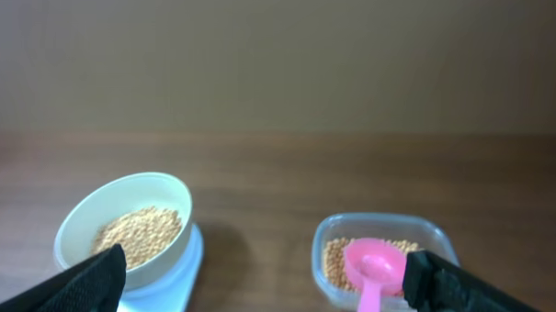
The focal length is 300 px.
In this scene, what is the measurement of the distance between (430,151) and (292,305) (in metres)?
0.408

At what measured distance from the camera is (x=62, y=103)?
688mm

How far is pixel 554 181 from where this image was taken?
20.34 inches

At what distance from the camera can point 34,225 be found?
508 mm

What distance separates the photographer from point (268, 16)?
1.704 feet

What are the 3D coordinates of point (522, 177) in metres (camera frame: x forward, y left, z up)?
(0.529, -0.428, -0.038)

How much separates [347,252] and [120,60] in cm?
56.8

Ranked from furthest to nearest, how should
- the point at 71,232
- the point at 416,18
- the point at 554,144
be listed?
the point at 554,144 → the point at 416,18 → the point at 71,232

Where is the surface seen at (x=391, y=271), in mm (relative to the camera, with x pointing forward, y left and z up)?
(367, -138, -141)

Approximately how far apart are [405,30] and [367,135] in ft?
0.728

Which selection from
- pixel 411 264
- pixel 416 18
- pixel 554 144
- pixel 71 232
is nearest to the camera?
pixel 411 264

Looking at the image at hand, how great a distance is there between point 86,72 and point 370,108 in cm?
61.1

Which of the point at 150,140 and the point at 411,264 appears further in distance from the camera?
the point at 150,140

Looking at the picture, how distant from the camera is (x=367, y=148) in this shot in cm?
61.9

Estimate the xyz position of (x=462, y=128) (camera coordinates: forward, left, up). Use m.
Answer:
(0.624, -0.383, 0.058)

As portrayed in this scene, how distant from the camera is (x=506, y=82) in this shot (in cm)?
55.4

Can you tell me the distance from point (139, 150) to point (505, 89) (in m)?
0.754

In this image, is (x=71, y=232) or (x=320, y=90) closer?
(x=71, y=232)

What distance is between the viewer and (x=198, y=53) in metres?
0.576

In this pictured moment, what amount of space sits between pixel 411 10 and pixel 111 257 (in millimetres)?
557

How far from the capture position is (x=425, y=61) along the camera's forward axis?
0.544 m

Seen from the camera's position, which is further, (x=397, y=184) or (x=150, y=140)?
(x=150, y=140)

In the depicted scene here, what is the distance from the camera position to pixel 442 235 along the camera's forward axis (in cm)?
36.0
